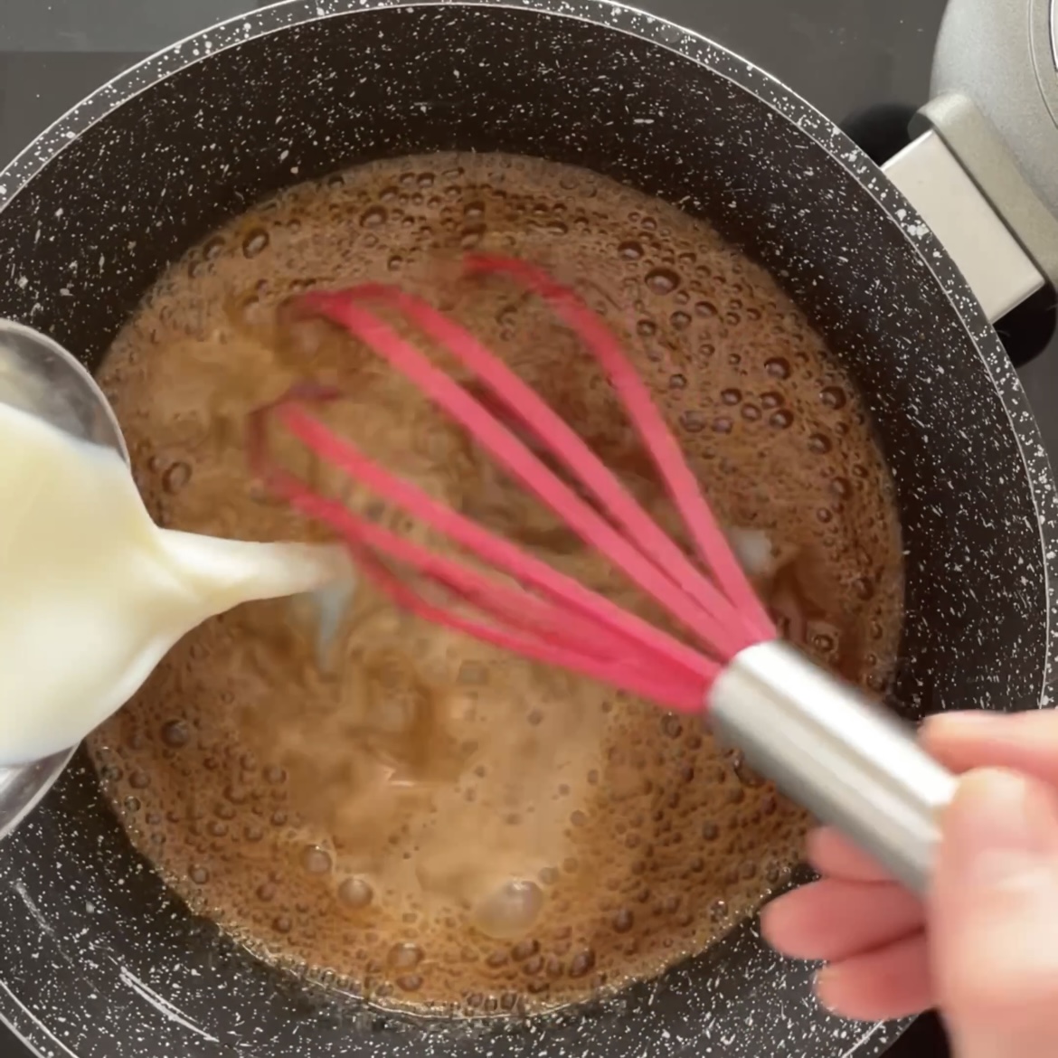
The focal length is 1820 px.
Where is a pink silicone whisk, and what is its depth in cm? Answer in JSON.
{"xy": [580, 620], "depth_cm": 37.2}
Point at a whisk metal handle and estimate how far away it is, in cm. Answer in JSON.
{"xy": [835, 755], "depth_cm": 31.0}
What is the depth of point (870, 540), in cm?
47.8
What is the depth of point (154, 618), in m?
0.41
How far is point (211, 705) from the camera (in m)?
0.48
